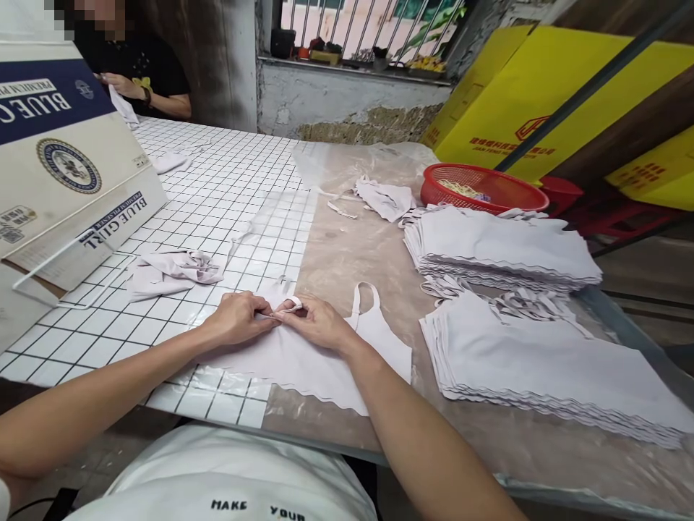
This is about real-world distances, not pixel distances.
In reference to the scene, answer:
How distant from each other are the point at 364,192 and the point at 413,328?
1.682ft

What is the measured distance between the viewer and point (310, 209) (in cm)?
60.9

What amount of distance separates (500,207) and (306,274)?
19.88 inches

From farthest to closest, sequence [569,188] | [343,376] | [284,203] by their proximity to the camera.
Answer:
[569,188] > [284,203] > [343,376]

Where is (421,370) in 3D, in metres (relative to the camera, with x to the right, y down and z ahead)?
(0.102, 0.216, 0.383)

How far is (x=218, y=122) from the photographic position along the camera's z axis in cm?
153.7

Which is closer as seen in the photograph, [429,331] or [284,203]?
[429,331]

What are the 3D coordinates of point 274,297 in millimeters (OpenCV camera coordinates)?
(-125, 84, 375)

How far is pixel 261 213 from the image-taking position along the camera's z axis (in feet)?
1.77

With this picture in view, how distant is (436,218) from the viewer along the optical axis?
0.54m

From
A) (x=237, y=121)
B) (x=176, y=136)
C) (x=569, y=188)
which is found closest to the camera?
(x=176, y=136)

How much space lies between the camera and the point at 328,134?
69.89 inches

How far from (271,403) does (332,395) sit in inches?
3.13

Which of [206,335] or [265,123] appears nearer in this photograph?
[206,335]

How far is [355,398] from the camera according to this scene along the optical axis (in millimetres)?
313

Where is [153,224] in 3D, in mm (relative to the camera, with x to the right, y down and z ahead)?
(-425, -109, 417)

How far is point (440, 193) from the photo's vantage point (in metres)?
0.73

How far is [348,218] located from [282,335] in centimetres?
43.0

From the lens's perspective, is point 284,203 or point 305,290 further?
point 284,203

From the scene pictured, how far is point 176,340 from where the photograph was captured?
0.23 meters

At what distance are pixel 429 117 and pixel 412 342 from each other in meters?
2.07

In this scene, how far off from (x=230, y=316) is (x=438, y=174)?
0.83 m

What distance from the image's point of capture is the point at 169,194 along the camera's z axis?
0.50m
